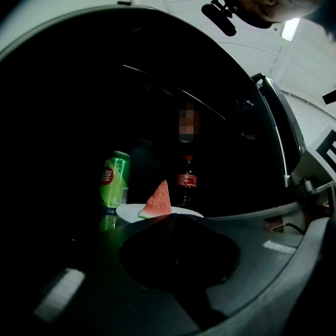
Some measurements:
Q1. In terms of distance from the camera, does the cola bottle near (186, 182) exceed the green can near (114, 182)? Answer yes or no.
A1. yes

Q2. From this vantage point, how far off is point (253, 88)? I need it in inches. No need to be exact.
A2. 6 inches

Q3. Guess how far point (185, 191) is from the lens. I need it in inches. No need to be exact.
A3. 9 inches

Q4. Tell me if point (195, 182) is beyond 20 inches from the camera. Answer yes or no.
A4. no

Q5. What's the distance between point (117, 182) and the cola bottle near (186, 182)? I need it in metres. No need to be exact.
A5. 0.15 metres

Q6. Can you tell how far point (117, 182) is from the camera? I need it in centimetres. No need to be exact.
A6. 18 centimetres

